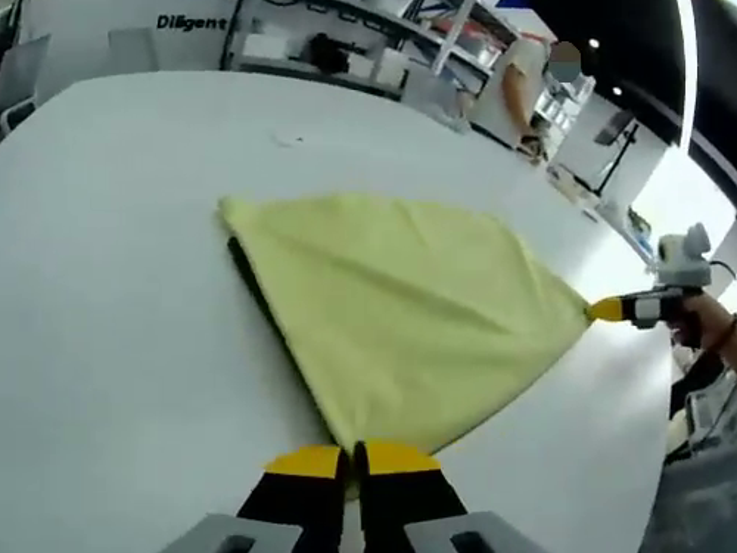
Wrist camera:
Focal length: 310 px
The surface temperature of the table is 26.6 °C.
Depth reading at point <243, 130>? Reply in plain English.
Answer: Around 35.6 cm.
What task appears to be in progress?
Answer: Two grippers appear to be folding or spreading a piece of fabric on the table.
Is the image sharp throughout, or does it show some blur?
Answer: The image is somewhat soft and blurry, particularly in the background.
depth of the cloth at pixel <398, 311>
Reply in plain English.
Answer: I'd say 19.0 cm.
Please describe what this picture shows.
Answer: A yellow-green cloth lies on a white surface with yellow-tipped grippers at two of its corners, while shelves and a person are visible in the background.
Compute the norm of the vector from the cloth at pixel <398, 311> to point <490, 323>. Reply in plain English.
Answer: That's roughly 7.9 cm.
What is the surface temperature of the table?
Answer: It is 26.6 °C.
Which of point <388, 270> and point <133, 412> is at the greater distance from the camera? Reply in plain English.
Answer: Point <388, 270> is more distant.
